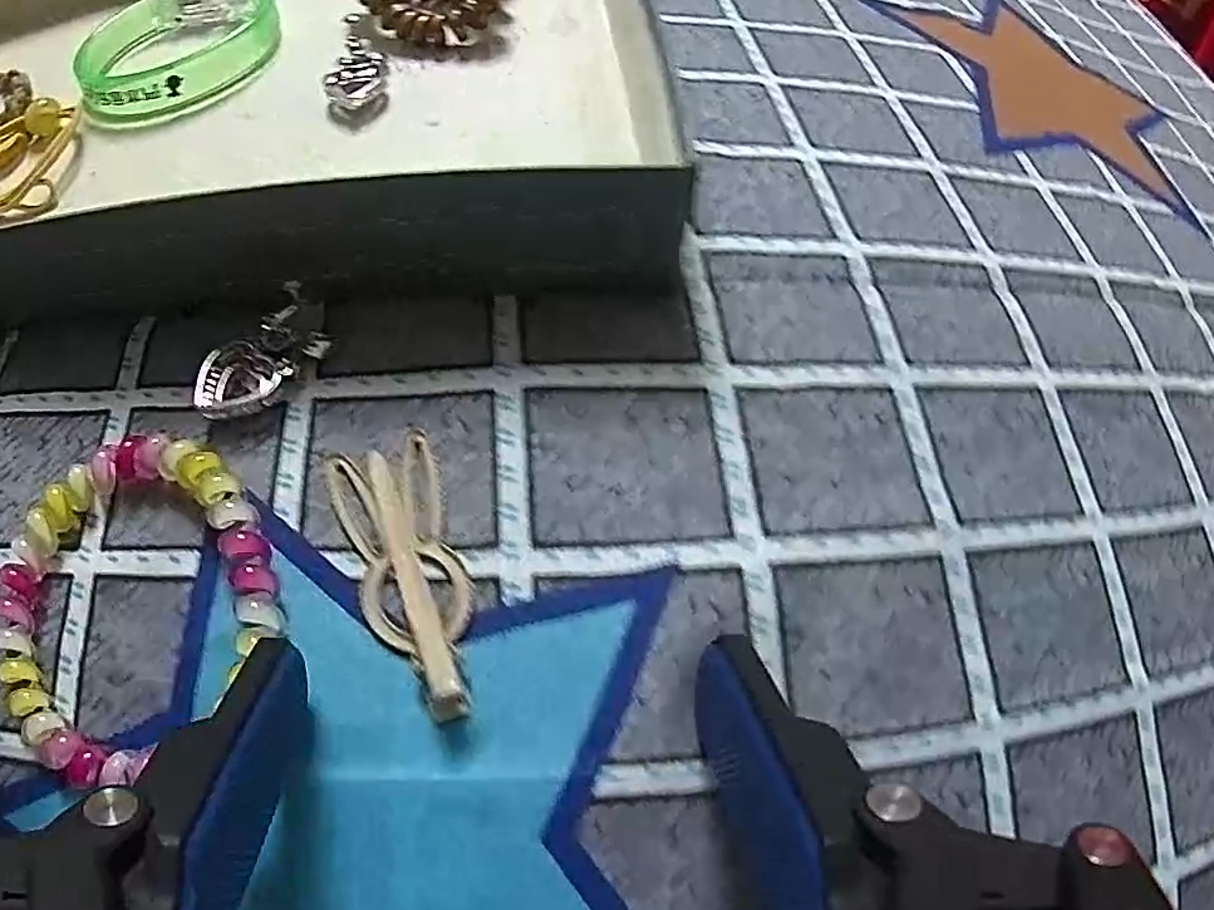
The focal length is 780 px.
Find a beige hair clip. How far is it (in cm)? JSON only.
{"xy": [404, 570], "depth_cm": 13.4}
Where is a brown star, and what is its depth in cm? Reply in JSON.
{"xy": [1045, 93], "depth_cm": 22.0}
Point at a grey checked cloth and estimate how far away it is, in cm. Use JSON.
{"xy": [959, 406], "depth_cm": 15.0}
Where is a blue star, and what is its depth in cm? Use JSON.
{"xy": [419, 871], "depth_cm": 11.1}
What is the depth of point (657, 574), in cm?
13.5
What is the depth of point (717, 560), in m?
0.136
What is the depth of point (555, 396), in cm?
15.5
